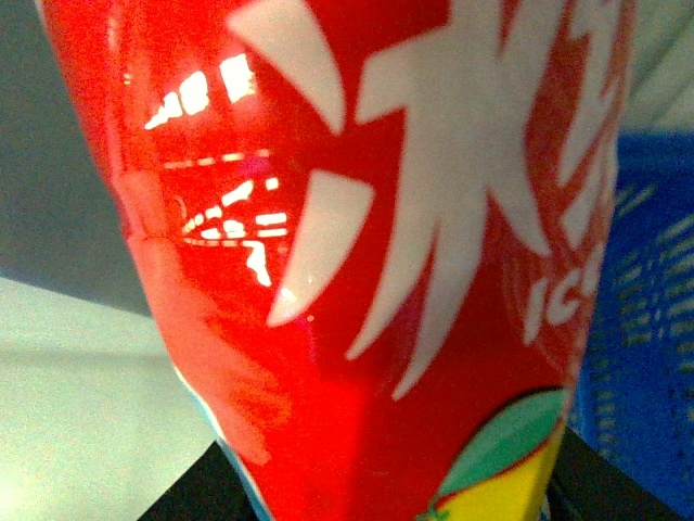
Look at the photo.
So how far away from us is pixel (226, 480) in this picture (mm)? Format: JSON
Answer:
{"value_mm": 71}
So how far away from us is pixel (359, 268) in this picture (mm)? Format: JSON
Answer:
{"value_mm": 58}
So how far away from us is pixel (292, 64) in this picture (mm)? Format: JSON
Answer:
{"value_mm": 50}
So how far away from us is pixel (575, 473) in this picture (mm)? Format: JSON
Answer:
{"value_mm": 70}
